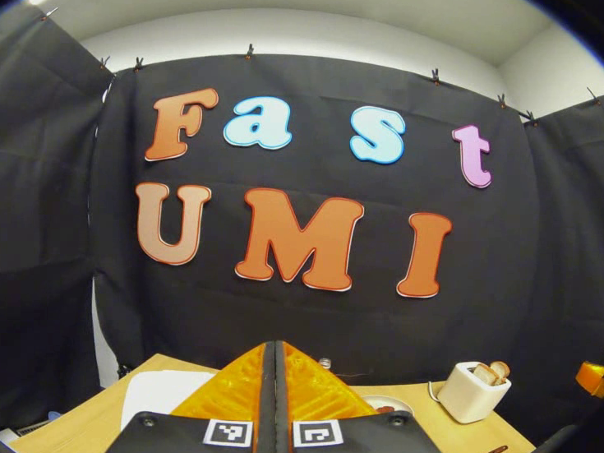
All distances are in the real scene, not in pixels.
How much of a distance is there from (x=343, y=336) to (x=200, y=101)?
1.07 m

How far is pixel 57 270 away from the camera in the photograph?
1.992ft

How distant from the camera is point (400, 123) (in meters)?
0.79

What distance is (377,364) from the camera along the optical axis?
778mm

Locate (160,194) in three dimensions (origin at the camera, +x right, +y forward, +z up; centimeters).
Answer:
(-49.8, 83.0, 13.5)

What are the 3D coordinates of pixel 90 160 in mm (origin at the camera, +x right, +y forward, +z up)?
(-856, 794, 328)

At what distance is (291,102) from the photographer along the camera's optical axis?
2.666 ft

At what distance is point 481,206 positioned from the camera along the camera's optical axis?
762mm

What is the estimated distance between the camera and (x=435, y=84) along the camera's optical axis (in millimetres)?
789

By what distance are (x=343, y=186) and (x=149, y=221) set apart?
69.1 cm

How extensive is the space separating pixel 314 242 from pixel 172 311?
58.5 cm

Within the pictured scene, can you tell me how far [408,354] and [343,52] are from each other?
1.30m

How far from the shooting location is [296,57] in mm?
808

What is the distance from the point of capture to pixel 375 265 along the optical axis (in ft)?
2.55

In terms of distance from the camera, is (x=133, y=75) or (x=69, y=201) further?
(x=133, y=75)

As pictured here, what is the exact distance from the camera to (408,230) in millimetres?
775

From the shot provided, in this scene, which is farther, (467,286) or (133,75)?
(133,75)

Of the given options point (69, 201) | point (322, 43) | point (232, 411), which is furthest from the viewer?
point (322, 43)

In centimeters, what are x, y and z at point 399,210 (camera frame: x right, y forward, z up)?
(30.6, 77.9, 5.7)

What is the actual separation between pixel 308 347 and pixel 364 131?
2.699 ft

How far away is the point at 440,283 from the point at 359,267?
291mm

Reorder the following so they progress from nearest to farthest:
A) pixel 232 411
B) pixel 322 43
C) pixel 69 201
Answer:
pixel 232 411, pixel 69 201, pixel 322 43
